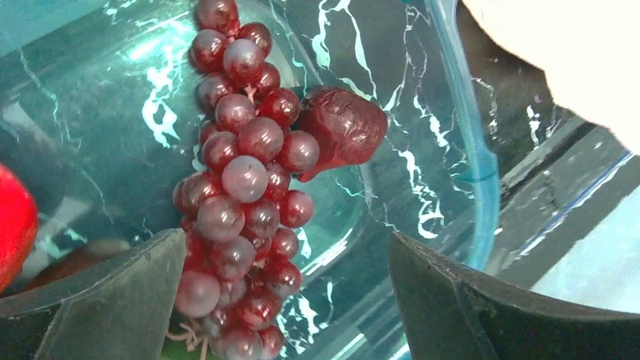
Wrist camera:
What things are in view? There is a clear bluish container holding a bunch of red grapes, a wrinkled dark red item and a bright red item, with dark gripper fingers in front and a marbled dark surface beneath.
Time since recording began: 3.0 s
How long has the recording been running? The recording has been running for 3.0 s.
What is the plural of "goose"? The plural of "goose" is "geese".
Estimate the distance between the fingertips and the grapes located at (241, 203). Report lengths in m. about 0.026 m
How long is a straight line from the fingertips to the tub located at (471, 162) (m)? about 0.108 m
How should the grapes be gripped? Gently, without squeezing hard.
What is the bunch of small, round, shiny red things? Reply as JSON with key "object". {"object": "grapes"}
